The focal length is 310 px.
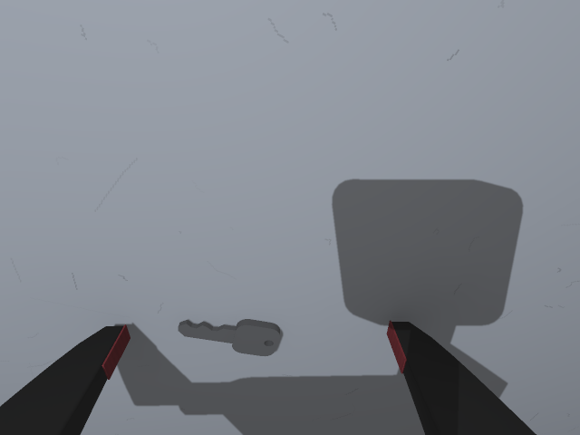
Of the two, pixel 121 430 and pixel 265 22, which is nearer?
pixel 265 22

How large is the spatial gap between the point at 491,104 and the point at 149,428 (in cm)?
22.0

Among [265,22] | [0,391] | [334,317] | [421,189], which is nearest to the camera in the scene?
[265,22]

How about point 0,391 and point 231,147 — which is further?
point 0,391

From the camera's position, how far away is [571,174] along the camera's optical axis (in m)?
0.10

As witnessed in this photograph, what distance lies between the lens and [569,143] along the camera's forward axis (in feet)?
0.30

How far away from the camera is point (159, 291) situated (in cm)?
12.1

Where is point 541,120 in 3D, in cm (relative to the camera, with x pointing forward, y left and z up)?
(8.9, -7.1, 2.7)

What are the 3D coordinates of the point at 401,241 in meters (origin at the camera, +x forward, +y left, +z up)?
(0.110, -0.039, -0.008)

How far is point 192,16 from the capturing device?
0.07 m

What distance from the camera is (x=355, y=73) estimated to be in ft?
0.27

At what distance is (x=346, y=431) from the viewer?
18.1cm

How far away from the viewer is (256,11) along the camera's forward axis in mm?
74

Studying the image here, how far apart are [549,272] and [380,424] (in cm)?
12.2

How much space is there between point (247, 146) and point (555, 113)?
87 millimetres

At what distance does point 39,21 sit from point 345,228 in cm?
9.9

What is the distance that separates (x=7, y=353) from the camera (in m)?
0.14
